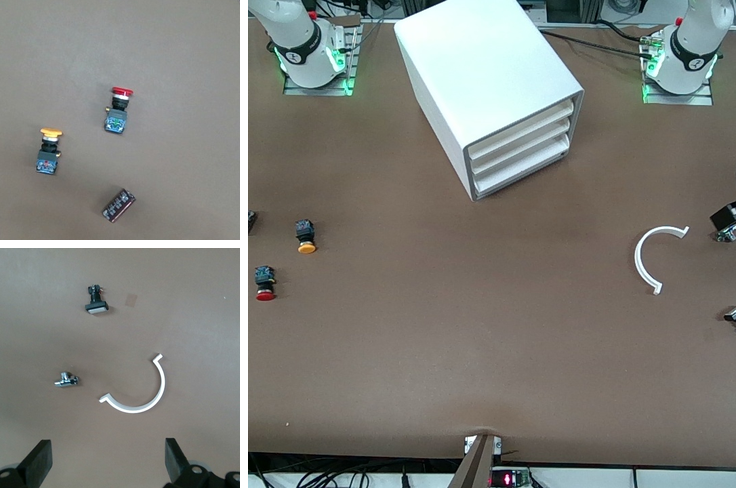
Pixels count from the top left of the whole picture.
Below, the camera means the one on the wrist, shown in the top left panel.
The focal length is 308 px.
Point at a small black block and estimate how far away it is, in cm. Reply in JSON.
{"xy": [120, 205], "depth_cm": 55.9}
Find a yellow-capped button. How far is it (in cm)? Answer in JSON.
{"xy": [48, 150], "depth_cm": 55.1}
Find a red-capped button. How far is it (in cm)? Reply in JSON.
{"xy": [118, 110], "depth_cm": 53.4}
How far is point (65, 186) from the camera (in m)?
0.582
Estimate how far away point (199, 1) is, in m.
0.533
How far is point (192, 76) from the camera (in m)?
0.550
